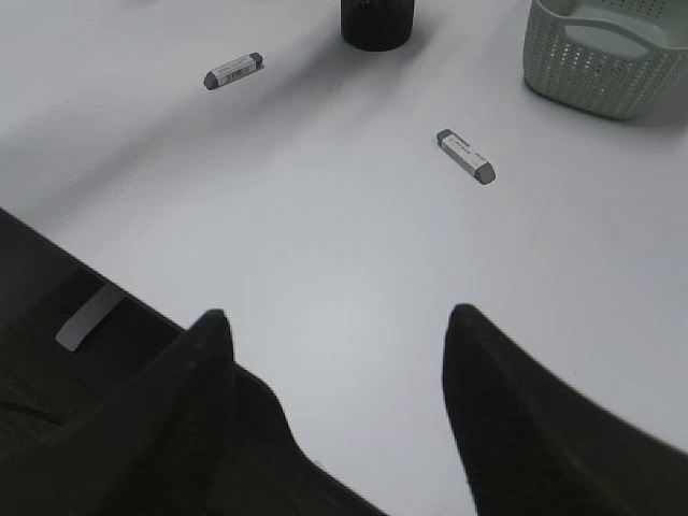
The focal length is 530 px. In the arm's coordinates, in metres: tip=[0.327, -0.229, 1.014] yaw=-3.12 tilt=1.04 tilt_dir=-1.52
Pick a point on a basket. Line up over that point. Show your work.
Basket: pixel (603, 58)
Going straight down, the gripper lands at: (356, 511)
Offset right in the picture ≈ 0.216 m
Offset up in the picture ≈ 0.325 m
Picture right, in the arm's axes = (cos(yaw), sin(yaw)) = (cos(-3.12), sin(-3.12)) = (-1.000, -0.022)
Picture up, in the arm's axes = (-sin(yaw), cos(yaw)) = (0.022, -1.000)
Move = offset right · picture right + offset up · picture up = 0.216 · (-1.000, -0.022) + 0.325 · (0.022, -1.000) = (-0.209, -0.330) m
Target = tip + move = (0.327, -0.229) + (-0.209, -0.330) = (0.118, -0.559) m
Length of the move = √((-0.209)² + (-0.330)²) = 0.391 m
Lined up to begin with (within 0.02 m)? 0.391 ≥ 0.02, so no
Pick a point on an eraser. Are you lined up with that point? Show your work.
Eraser: pixel (455, 145)
Going straight down, the gripper lands at: (356, 511)
Offset right in the picture ≈ 0.095 m
Offset up in the picture ≈ 0.286 m
Picture right, in the arm's axes = (cos(yaw), sin(yaw)) = (cos(-3.12), sin(-3.12)) = (-1.000, -0.022)
Picture up, in the arm's axes = (-sin(yaw), cos(yaw)) = (0.022, -1.000)
Move = offset right · picture right + offset up · picture up = 0.095 · (-1.000, -0.022) + 0.286 · (0.022, -1.000) = (-0.089, -0.288) m
Target = tip + move = (0.327, -0.229) + (-0.089, -0.288) = (0.238, -0.517) m
Length of the move = √((-0.089)² + (-0.288)²) = 0.301 m
Lined up (within 0.02 m)? 0.301 ≥ 0.02, so no
